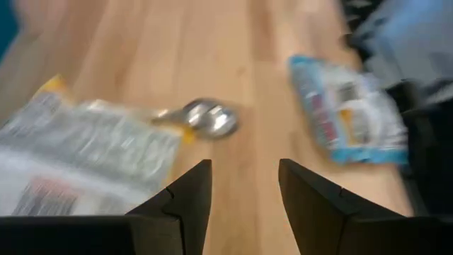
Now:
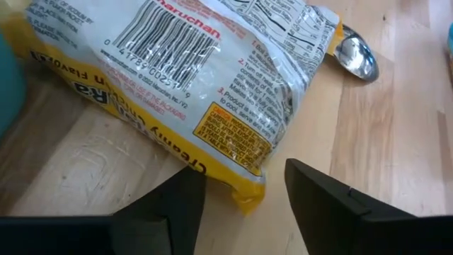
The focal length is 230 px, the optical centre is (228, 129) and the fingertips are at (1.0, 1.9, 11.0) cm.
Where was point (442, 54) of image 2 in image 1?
[289, 83]
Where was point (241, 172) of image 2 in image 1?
out of view
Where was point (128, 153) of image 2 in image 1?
out of view
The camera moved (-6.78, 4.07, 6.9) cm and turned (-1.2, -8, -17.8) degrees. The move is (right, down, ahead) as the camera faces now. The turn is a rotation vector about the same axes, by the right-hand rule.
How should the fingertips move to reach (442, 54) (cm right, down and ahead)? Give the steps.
In image 1: (289, 83)
Lens distortion: small
With the camera's turn undone = (289, 83) rotated by (1.2, 8, 17.8) degrees = (338, 103)
Disparity in x = 338 - 442 = -104 px
Pixels from centre = 338 - 228 = 110 px
Depth = (focal length * move right - pixels from centre * move ahead) / disparity = (230 * (-6.78) - 110 * 6.9) / (-104) = (-1559.4 - 759) / (-104) = -2318.4 / (-104) = 22.3 cm
Right of the camera: about 21.0 cm
Down from the camera: about -7.3 cm
From the fingertips = (right, down, depth) - fingertips = (21.0, -7.3, 22.3) - (1.0, 1.9, 11.0) = (20.0, -9.2, 11.3) cm
Would the fingertips close on that exact spot? no
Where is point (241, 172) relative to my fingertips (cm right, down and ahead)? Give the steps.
In image 1: out of view, so can't triangulate
Depth by eye: about 8.6 cm
Right of the camera = (x - centre x) * depth / focal length = (241 - 228) * 8.6 / 230 = 0.5 cm
Down from the camera = (y - centre y) * depth / focal length = (172 - 129) * 8.6 / 230 = 1.6 cm
From the fingertips = (right, down, depth) - fingertips = (0.5, 1.6, 8.6) - (1.0, 1.9, 11.0) = (-0.5, -0.3, -2.4) cm
Would the fingertips close on that exact spot? maybe
